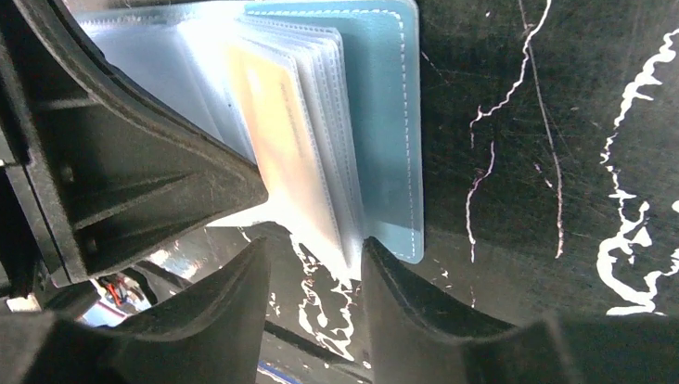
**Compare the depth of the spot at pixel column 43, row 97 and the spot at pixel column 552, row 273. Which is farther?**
The spot at pixel column 552, row 273

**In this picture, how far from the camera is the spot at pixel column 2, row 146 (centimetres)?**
Around 9.5 cm

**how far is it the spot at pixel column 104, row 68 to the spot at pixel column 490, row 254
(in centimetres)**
Around 15.0 cm

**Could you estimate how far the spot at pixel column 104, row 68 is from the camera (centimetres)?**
Around 12.8 cm

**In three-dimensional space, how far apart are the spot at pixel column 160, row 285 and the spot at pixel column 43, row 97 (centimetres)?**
Around 30.9 cm

